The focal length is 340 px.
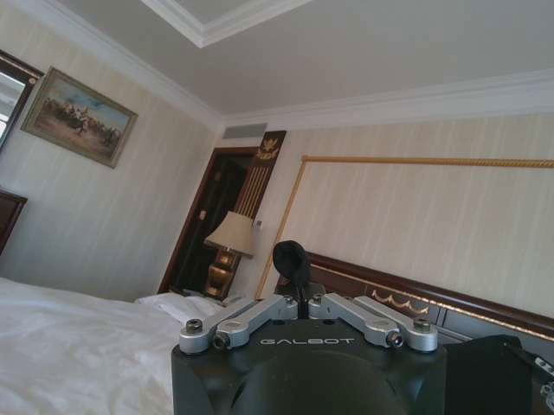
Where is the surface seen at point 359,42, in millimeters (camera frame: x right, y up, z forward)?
(519, 1092, 2183)

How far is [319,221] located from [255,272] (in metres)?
0.729

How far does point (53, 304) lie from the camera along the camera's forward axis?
1.199 m

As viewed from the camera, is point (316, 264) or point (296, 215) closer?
point (316, 264)

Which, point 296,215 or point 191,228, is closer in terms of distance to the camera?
point 296,215

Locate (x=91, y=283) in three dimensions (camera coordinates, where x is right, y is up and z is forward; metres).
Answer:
(-1.872, -0.710, 3.379)

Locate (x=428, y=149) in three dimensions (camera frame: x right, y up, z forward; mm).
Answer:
(991, 417, 2245)

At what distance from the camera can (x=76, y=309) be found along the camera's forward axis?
124.5 cm

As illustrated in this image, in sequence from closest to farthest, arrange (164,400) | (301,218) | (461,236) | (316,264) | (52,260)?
(164,400), (461,236), (316,264), (301,218), (52,260)

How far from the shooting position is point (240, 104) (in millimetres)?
3653

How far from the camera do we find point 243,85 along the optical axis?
322.7cm

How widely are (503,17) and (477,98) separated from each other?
53.4 cm

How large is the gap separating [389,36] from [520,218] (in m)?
1.278

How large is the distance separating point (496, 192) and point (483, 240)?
11.28 inches

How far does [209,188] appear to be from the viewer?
13.184 ft

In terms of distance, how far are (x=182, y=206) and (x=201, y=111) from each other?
113.5cm

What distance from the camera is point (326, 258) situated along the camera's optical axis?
2397 mm

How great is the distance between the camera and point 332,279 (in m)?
2.327

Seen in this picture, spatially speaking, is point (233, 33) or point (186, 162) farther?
point (186, 162)

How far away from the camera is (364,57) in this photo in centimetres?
230.0

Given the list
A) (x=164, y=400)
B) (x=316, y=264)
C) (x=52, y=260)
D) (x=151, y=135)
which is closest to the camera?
(x=164, y=400)

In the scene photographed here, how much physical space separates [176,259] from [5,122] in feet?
6.546

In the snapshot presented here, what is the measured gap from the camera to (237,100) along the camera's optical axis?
3.605m
